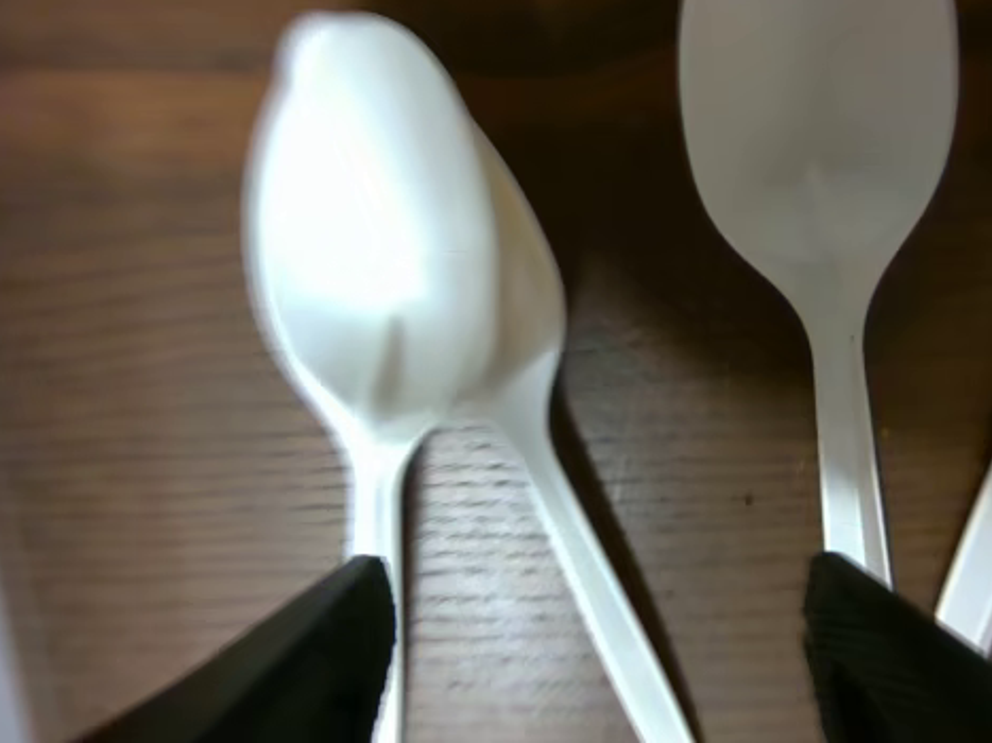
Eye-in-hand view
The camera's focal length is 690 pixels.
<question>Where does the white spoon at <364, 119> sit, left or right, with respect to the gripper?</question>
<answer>Easy: left.</answer>
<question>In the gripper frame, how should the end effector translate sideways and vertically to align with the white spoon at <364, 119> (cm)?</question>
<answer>Go 3.1 centimeters to the left and 6.2 centimeters up.</answer>
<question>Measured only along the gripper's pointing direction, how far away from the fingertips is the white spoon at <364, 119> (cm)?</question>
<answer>Around 2.7 centimeters to go.</answer>
